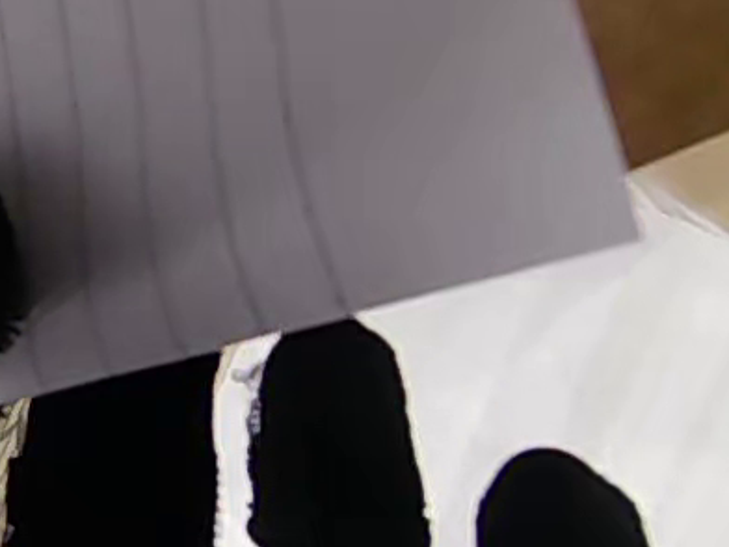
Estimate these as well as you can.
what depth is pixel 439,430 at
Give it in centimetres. 55.9
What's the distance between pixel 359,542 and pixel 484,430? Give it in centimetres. 42.1
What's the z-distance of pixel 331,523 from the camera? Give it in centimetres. 13.1
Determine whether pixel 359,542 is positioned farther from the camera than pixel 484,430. nope
